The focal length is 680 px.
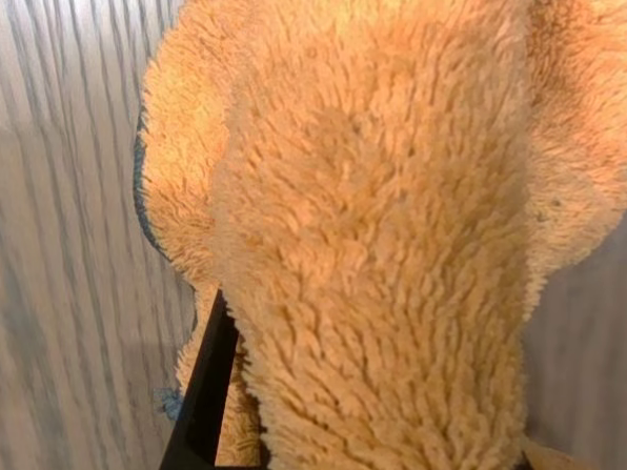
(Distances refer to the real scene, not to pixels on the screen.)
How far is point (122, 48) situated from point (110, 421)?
0.12 metres

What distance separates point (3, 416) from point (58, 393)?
0.079 feet

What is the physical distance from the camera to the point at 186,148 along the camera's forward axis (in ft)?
0.37

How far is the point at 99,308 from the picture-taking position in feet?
0.69

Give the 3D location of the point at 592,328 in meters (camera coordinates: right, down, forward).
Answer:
(0.078, 0.027, 0.194)

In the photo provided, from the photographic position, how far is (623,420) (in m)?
0.20

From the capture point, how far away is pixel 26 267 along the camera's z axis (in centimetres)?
20.9

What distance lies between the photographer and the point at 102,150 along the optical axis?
0.20 m

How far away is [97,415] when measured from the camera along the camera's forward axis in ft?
0.72

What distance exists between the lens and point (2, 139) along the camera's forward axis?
0.20 metres

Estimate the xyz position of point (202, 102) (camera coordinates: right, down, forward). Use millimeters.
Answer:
(-18, -22, 112)

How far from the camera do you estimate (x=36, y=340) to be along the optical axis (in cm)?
21.6

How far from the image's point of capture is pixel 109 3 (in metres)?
0.19

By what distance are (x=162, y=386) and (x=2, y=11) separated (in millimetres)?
122

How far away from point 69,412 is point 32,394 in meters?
0.01

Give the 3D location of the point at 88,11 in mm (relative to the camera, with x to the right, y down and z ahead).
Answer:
(-62, -61, 187)

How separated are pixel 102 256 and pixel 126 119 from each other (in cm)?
4.3
